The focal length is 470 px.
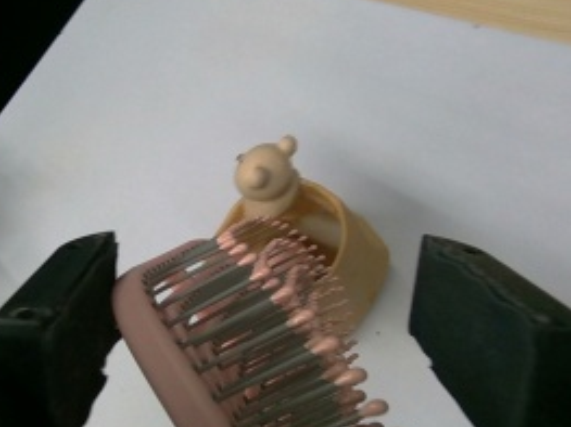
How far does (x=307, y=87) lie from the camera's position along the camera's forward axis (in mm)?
348

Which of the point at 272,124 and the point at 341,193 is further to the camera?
the point at 272,124

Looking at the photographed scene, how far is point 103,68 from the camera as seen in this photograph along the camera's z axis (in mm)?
445

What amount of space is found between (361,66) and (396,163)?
81 mm

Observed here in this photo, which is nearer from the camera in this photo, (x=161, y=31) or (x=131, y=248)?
(x=131, y=248)

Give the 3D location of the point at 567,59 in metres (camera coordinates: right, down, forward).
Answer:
(0.156, -0.086, 0.291)

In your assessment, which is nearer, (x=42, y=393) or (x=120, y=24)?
(x=42, y=393)

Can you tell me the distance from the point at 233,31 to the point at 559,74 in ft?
0.773

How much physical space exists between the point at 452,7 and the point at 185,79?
8.19 inches

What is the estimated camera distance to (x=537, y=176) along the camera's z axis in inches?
10.70

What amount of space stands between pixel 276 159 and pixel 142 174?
19.5cm

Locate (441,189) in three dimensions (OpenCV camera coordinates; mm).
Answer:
(88, -13, 286)

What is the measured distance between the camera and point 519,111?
28.9 cm

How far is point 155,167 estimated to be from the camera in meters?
0.372

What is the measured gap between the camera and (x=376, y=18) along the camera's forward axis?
1.145 ft

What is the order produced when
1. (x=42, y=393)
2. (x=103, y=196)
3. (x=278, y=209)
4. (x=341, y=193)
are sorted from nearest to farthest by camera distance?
1. (x=42, y=393)
2. (x=278, y=209)
3. (x=341, y=193)
4. (x=103, y=196)

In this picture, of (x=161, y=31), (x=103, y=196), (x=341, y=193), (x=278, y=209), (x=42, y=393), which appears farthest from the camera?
(x=161, y=31)

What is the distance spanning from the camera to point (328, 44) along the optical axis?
1.168 ft

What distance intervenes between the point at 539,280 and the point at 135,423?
249 millimetres

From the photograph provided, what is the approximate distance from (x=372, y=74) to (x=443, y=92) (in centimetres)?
4.9

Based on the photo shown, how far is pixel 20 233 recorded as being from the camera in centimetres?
40.1

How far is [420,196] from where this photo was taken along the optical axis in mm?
289

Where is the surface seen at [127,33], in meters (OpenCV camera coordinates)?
(-0.156, -0.177, 0.451)
